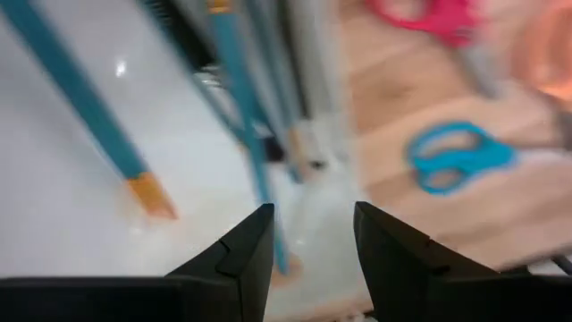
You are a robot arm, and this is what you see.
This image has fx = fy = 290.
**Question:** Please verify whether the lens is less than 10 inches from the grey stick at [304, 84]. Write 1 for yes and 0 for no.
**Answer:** 1

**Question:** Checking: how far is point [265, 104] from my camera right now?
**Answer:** 6.3 inches from the camera.

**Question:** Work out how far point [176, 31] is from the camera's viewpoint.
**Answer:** Close to 5.1 inches.

